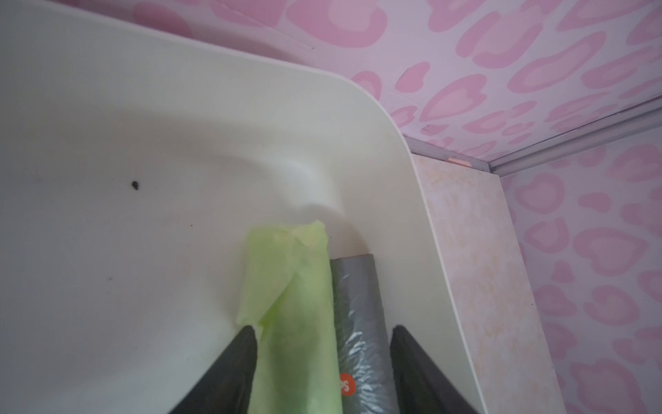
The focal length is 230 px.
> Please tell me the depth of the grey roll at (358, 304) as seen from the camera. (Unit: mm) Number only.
137
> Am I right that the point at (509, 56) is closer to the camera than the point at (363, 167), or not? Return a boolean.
false
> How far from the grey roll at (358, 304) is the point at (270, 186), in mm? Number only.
94
